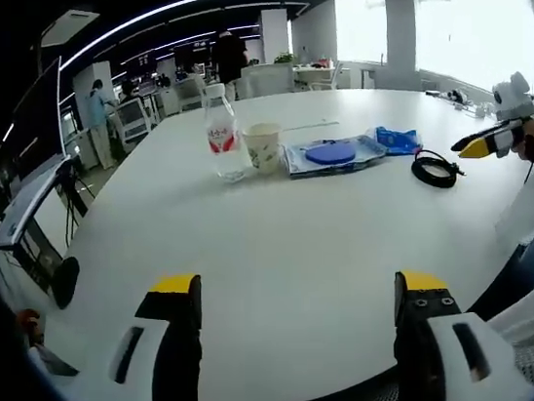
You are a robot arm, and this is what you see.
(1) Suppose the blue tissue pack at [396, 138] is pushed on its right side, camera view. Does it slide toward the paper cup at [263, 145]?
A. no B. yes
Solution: B. yes
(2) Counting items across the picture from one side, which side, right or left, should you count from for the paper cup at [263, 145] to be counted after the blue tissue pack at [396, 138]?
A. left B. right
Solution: B. right
